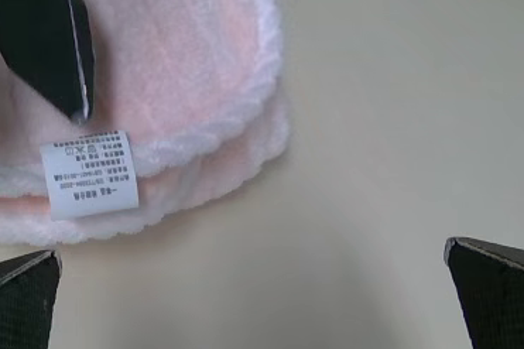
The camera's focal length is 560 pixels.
Input: What does the small white tag measure across? Report lengths in cm. Format: JSON
Output: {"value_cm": 2.6}
Input: Distance between the small white tag at 91,178 and the towel at 170,91 please
Report lengths in cm. Format: JSON
Output: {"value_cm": 5.6}
Input: checking depth order, the small white tag or the towel at 170,91 nearer the camera? Format: JSON
Output: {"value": "small white tag"}
